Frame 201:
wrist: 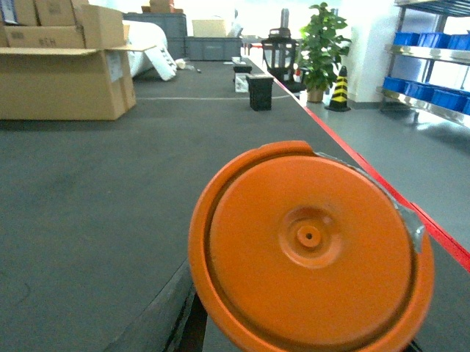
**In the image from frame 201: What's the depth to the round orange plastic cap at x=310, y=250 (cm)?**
approx. 6.6 centimetres

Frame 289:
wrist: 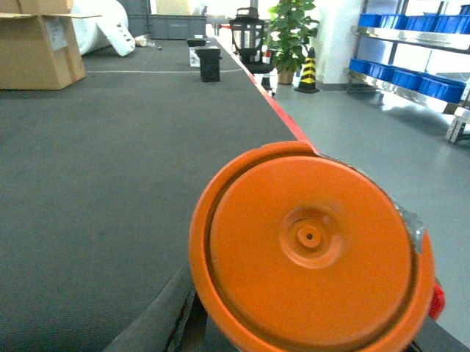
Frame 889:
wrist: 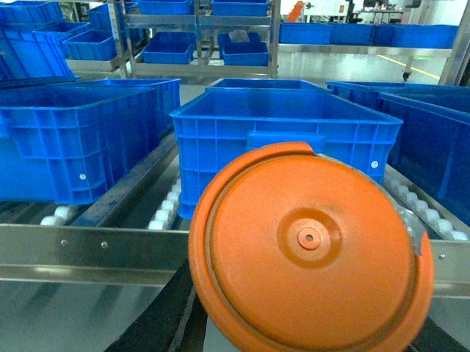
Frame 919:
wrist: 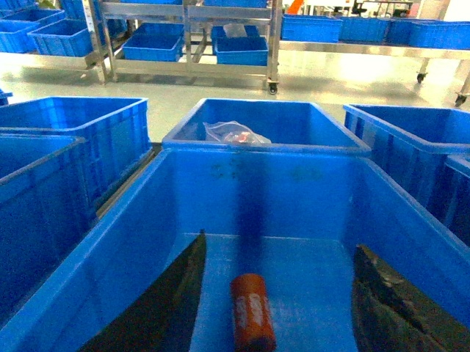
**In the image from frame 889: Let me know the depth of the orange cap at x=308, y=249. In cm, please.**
approx. 6.4 centimetres

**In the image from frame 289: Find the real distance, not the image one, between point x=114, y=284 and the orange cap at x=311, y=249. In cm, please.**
approx. 35.0 centimetres

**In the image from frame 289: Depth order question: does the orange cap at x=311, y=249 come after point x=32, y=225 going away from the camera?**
nope

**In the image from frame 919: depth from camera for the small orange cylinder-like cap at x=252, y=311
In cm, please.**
approx. 33.6 centimetres

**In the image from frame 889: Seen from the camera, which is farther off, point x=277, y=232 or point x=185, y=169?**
point x=185, y=169

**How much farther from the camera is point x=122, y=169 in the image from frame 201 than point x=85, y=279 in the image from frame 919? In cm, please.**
54.3 centimetres

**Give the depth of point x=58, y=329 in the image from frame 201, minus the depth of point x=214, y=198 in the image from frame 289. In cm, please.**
29.4 centimetres

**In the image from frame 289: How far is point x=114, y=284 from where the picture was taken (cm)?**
approx. 35.3 centimetres

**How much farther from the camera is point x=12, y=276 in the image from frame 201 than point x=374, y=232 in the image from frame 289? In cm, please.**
36.7 centimetres

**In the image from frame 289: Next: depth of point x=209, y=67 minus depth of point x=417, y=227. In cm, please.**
approx. 118.5 centimetres

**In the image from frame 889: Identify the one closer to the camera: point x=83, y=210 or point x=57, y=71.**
point x=83, y=210

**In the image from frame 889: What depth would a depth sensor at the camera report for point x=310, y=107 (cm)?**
approx. 79.9 centimetres

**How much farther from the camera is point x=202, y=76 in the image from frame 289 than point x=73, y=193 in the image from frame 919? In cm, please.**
79.6 centimetres

